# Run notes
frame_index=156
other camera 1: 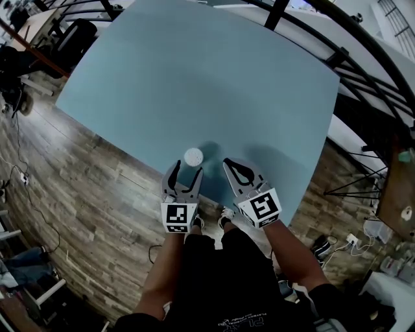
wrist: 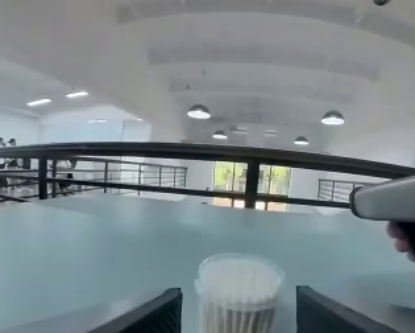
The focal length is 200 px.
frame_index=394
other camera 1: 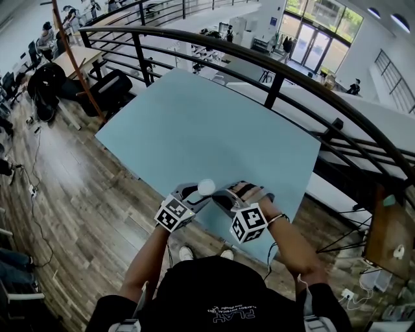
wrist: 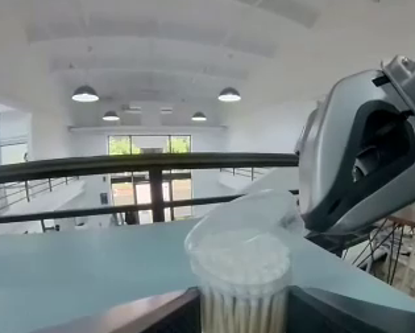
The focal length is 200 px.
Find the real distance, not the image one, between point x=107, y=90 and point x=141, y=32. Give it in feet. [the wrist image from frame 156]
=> 4.6 feet
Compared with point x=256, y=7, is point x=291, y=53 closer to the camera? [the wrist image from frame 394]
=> no
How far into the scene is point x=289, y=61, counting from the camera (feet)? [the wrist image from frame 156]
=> 13.1 feet
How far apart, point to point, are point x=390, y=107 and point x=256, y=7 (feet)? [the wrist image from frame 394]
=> 13.9 feet
